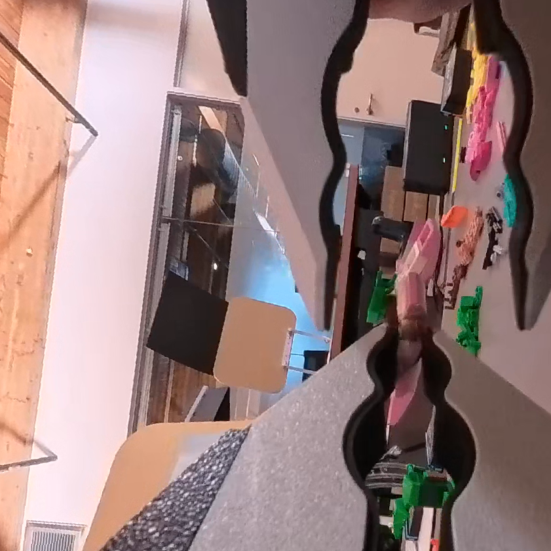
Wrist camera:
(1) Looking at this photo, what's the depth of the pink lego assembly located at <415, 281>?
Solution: 0.141 meters from the camera.
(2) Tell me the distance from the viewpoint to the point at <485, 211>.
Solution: Close to 0.409 meters.
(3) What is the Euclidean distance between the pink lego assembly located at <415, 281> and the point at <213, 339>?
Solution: Straight line: 1.750 meters.
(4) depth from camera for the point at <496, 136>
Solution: 0.416 meters, roughly.
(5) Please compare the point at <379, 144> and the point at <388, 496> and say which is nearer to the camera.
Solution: That's the point at <388, 496>.
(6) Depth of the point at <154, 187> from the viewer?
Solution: The point at <154, 187> sits about 4.538 meters away.
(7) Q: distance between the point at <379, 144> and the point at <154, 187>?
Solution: roughly 1.767 meters
